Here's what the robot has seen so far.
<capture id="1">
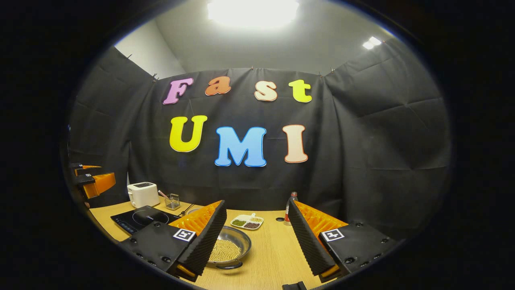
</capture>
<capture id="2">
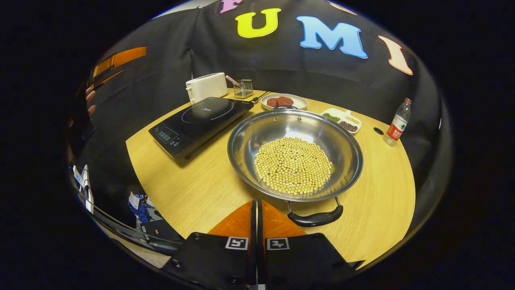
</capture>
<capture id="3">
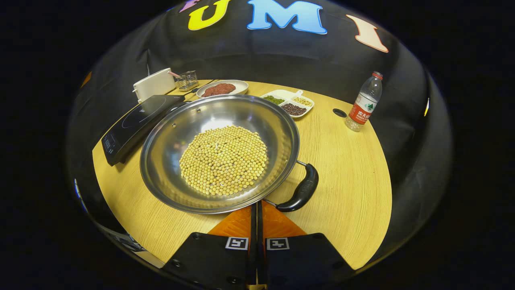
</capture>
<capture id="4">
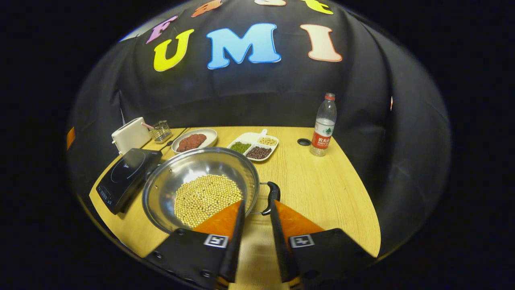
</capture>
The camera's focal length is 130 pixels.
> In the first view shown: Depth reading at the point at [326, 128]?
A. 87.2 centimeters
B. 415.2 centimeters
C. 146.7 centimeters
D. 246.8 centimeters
A. 87.2 centimeters
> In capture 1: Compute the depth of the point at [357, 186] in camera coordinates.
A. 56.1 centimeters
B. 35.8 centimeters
A. 56.1 centimeters
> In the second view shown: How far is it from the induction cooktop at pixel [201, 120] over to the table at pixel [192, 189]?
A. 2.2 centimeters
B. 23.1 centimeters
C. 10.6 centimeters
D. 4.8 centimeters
B. 23.1 centimeters
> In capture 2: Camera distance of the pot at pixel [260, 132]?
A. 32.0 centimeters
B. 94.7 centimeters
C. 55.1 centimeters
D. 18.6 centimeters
A. 32.0 centimeters
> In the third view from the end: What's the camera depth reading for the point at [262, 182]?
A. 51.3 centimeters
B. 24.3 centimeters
B. 24.3 centimeters
